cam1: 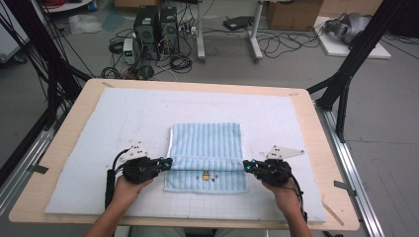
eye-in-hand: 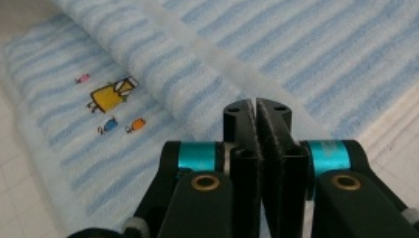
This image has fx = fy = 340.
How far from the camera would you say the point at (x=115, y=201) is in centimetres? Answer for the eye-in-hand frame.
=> 16.0 centimetres
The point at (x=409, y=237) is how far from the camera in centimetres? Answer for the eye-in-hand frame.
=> 5.2 centimetres
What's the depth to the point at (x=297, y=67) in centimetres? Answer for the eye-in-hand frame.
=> 19.2 centimetres
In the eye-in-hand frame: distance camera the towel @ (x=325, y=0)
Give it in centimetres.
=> 22.8 centimetres
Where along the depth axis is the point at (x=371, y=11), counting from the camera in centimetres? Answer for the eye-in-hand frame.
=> 21.1 centimetres
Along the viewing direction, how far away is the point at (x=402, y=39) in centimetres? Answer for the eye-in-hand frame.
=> 19.1 centimetres
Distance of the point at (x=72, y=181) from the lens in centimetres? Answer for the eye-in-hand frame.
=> 17.2 centimetres
